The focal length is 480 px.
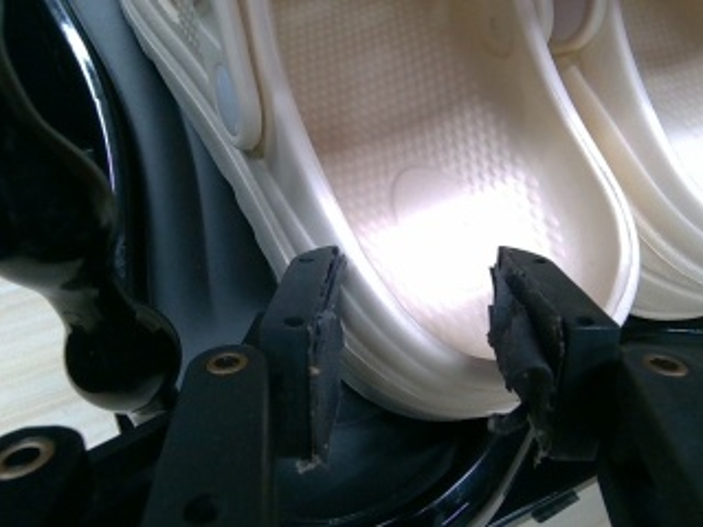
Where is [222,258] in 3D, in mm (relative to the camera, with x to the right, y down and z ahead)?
(-41, -2, 155)

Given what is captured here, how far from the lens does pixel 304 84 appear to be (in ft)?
0.508

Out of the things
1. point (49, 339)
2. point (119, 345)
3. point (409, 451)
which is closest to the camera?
point (119, 345)

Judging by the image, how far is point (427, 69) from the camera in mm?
157

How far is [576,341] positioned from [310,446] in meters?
0.043

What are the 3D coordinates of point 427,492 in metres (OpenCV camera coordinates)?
(0.020, 0.061, 0.124)

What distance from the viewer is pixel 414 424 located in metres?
0.133

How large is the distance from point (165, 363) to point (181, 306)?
0.280 feet

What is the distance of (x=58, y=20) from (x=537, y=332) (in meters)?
0.194

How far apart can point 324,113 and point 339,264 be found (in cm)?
8.1

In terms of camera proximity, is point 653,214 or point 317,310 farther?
point 653,214

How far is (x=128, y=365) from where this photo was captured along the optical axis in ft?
0.239

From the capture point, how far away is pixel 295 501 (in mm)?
123

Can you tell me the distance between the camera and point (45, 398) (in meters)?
0.277

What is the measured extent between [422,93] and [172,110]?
0.089 metres

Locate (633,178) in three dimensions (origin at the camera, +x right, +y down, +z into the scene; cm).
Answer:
(8.4, -2.5, 13.6)

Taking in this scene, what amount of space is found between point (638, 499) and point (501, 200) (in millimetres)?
106

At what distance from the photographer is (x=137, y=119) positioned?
0.564 ft

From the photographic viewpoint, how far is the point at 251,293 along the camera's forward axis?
150 mm

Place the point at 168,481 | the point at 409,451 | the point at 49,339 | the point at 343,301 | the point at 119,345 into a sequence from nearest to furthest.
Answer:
the point at 168,481 < the point at 119,345 < the point at 343,301 < the point at 409,451 < the point at 49,339

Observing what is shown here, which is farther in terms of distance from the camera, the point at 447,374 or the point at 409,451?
the point at 409,451

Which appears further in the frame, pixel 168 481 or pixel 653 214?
pixel 653 214

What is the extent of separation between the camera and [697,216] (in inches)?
5.02
